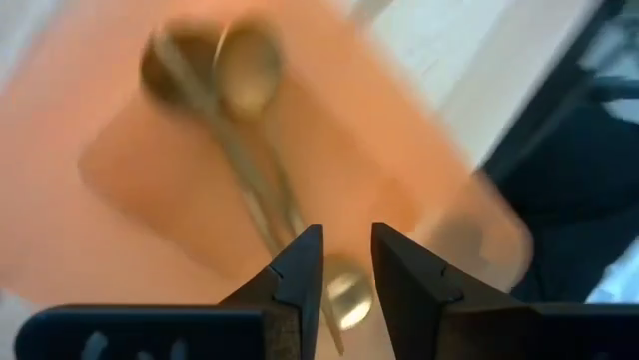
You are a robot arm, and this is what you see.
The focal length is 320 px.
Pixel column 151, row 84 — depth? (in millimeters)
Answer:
I'd estimate 143 millimeters.
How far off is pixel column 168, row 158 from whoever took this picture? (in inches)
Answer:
I'd estimate 6.0 inches.
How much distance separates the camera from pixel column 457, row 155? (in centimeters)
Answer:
Depth: 19.8 centimeters.
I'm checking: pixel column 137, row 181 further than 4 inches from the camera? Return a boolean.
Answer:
true
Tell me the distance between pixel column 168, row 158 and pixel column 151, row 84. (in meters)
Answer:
My estimate is 0.034 meters.
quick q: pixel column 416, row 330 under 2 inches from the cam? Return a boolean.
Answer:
false
